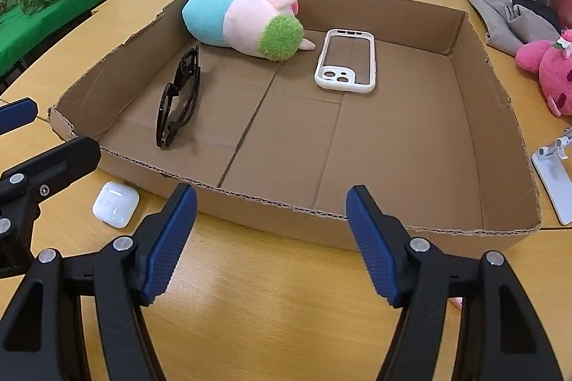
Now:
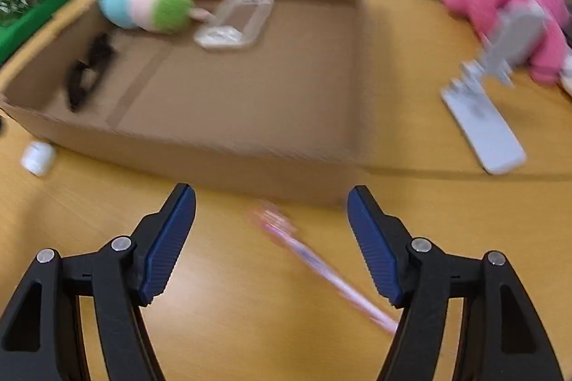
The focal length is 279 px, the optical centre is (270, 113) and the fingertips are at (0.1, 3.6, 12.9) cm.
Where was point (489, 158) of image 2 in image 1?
[562, 212]
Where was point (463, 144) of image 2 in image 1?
[546, 200]
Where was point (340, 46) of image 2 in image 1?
[452, 101]
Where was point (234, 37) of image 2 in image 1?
[351, 78]
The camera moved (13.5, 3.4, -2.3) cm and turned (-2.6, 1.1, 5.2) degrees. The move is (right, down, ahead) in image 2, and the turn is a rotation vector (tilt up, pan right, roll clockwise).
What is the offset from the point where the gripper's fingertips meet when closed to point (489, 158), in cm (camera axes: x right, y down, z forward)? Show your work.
Same point in image 1: (562, 212)
Lens distortion: too large to triangulate
Estimated depth ≈ 19.6 cm
Right of the camera ≈ 20.1 cm
Down from the camera ≈ 4.1 cm
From the fingertips = (right, down, depth) - fingertips = (20.1, 4.1, 19.6) - (0.1, 3.6, 12.9) = (20.0, 0.5, 6.7) cm
Between the fingers? no
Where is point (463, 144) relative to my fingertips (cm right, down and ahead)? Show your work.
Same point in image 1: (546, 200)
Lens distortion: too large to triangulate
Estimated depth ≈ 21.7 cm
Right of the camera ≈ 18.2 cm
Down from the camera ≈ 3.0 cm
From the fingertips = (right, down, depth) - fingertips = (18.2, 3.0, 21.7) - (0.1, 3.6, 12.9) = (18.1, -0.6, 8.8) cm
Between the fingers? no
